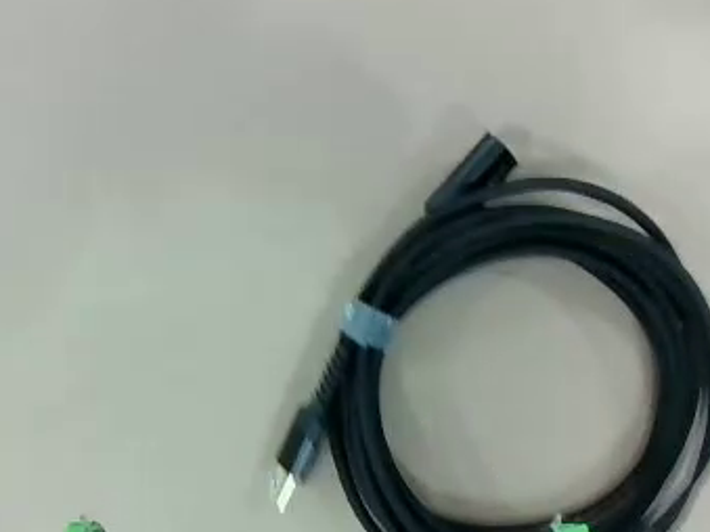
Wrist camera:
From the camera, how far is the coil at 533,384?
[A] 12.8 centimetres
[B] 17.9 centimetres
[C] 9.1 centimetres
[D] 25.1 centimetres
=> [D]
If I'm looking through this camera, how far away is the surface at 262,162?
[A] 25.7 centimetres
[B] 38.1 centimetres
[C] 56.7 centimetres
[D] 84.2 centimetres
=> [A]
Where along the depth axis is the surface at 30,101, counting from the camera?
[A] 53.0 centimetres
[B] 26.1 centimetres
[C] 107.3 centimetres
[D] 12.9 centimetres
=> [B]
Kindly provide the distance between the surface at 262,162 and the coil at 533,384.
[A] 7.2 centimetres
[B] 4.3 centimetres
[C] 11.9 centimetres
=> [C]
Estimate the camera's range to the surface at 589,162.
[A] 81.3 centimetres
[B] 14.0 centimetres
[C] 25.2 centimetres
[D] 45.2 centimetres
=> [C]
